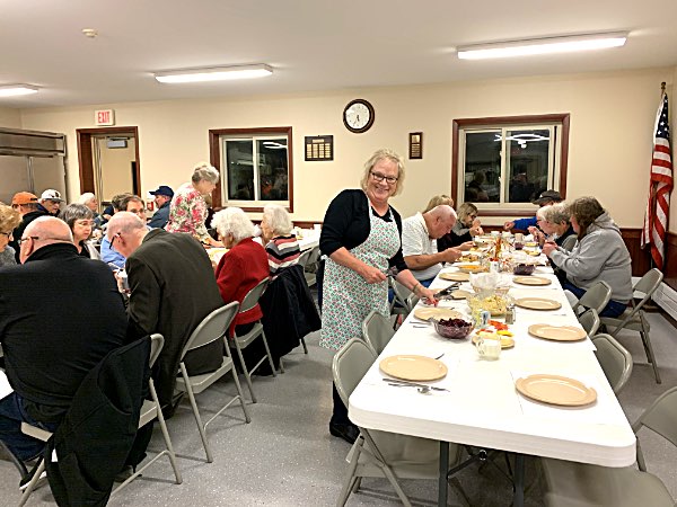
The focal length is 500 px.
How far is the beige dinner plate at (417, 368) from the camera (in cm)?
175.2
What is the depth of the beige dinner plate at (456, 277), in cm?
345.7
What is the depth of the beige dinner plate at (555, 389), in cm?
157.1
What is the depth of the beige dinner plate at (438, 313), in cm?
247.5
